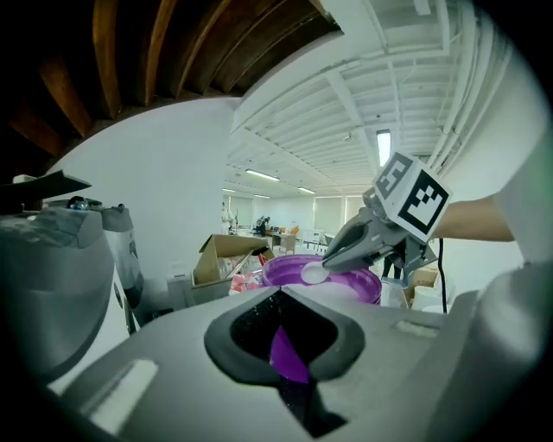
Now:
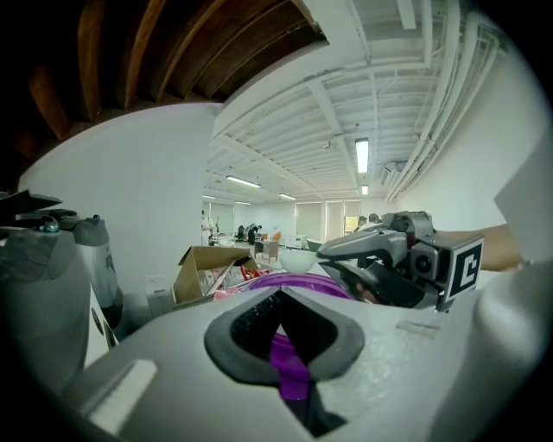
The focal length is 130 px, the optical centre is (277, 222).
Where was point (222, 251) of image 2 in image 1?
[241, 241]
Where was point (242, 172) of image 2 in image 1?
[261, 165]
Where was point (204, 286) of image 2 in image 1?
[223, 272]
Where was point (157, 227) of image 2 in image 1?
[180, 217]
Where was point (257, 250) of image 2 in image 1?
[274, 243]
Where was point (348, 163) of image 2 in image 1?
[370, 156]
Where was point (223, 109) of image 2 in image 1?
[241, 103]
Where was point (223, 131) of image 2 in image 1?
[242, 125]
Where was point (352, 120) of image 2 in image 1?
[372, 111]
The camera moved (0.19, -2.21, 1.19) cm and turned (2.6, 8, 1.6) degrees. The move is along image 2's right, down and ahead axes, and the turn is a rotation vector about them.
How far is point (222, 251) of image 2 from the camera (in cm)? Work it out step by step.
In image 1: (241, 241)
Lens distortion: small
With the camera's turn undone = (241, 241) rotated by (-2.6, -8, -1.6) degrees = (221, 250)
Parallax in x = 221 - 222 = -1 px, too small to triangulate
Depth by eye ≈ 90.7 cm
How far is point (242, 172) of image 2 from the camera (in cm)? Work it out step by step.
In image 1: (261, 165)
Lens distortion: small
With the camera's turn undone = (261, 165) rotated by (-2.6, -8, -1.6) degrees = (241, 171)
Parallax in x = 241 - 242 = -1 px, too small to triangulate
Depth by eye ≈ 344.3 cm
